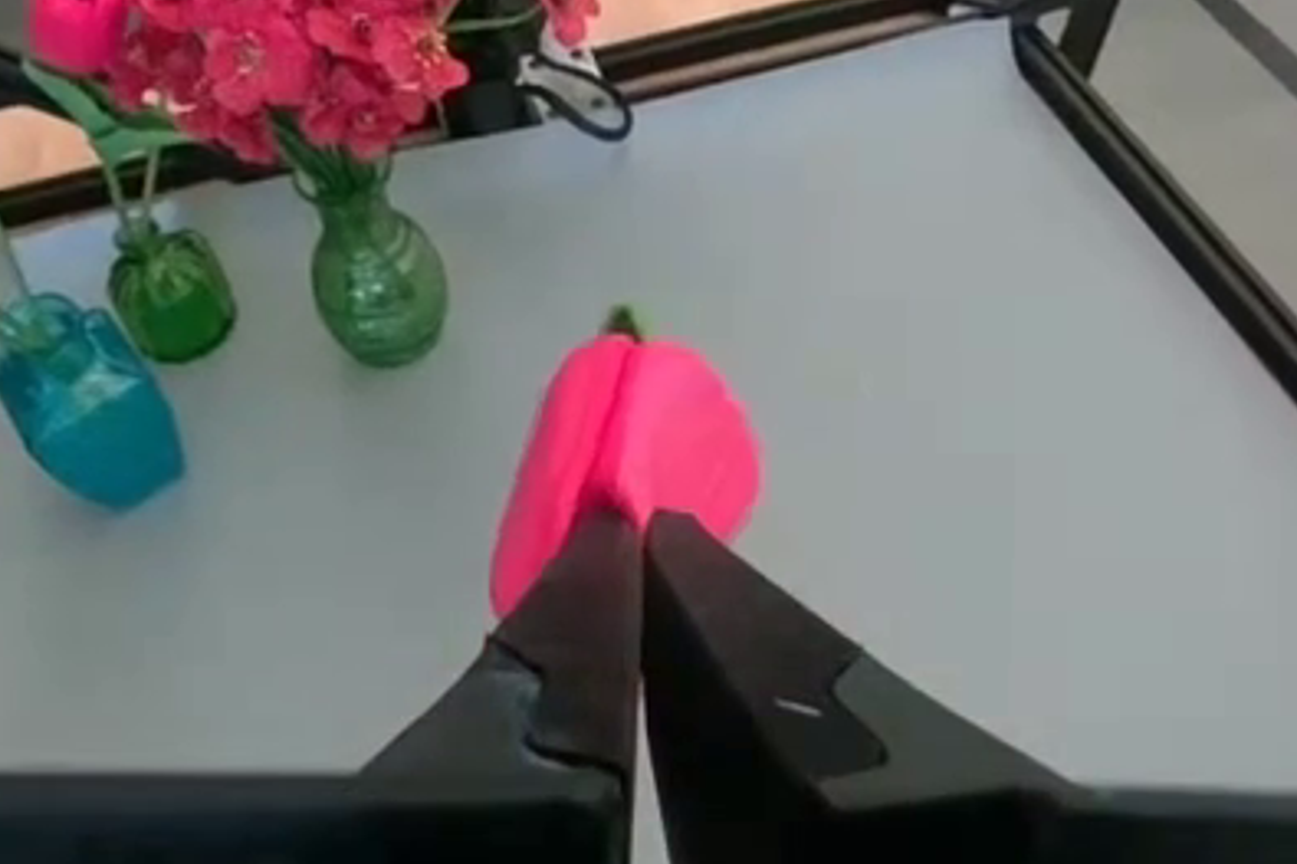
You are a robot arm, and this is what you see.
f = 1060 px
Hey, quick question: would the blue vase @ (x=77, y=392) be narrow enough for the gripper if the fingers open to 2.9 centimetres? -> no
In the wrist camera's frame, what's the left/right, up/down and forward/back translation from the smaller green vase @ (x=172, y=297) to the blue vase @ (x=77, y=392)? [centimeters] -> left: 1.0 / down: 5.2 / back: 10.1
